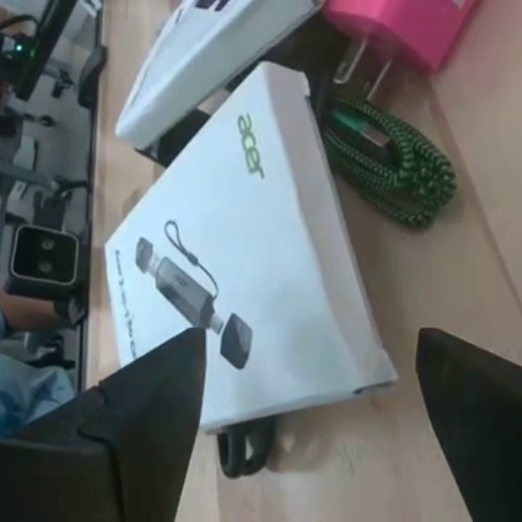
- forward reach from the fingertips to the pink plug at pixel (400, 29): 2.1 in
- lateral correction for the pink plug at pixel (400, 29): right
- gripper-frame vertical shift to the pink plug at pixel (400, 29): 2.8 in up
